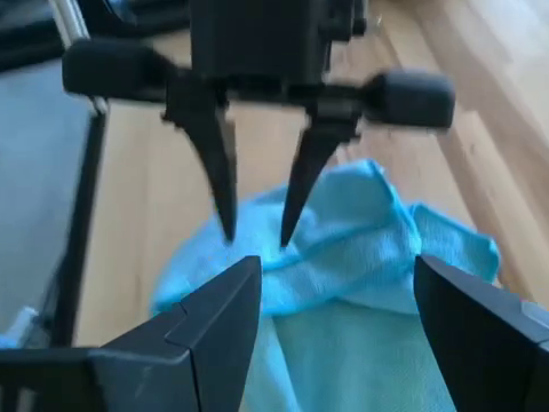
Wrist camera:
Given 29 inches, is pixel 23,189 nearer the camera than that? Answer yes or no. Answer: no
I'd like the distance from the camera to pixel 103,62. A rough figure will do. Answer: Pixel 103,62 sits about 7 inches away.
Please give distance of pixel 5,44 from pixel 103,62. A rough figure will do. Answer: About 17 inches apart.
How far does the camera sit from pixel 431,183? A rough figure will do. Answer: That's 12 inches.
